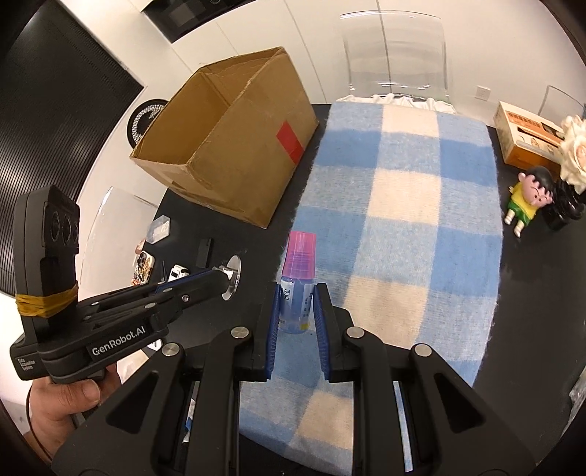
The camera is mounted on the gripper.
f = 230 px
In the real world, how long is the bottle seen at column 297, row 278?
2.2 inches.
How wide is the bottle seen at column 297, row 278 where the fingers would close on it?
0.7 inches.
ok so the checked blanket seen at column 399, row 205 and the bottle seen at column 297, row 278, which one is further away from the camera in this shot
The checked blanket.
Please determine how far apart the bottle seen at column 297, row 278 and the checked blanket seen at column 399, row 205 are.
12.1 inches.
